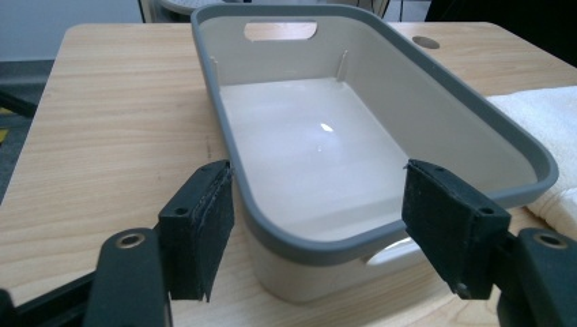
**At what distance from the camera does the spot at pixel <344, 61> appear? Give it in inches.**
About 14.1 in.

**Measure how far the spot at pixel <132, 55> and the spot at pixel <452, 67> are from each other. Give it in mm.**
About 464 mm, straight-line.

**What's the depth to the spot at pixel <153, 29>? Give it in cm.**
Roughly 42.6 cm.

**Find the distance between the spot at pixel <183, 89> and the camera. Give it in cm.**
About 33.3 cm from the camera.

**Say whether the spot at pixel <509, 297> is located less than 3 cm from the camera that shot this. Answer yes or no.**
No.

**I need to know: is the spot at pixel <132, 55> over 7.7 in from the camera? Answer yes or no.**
Yes.

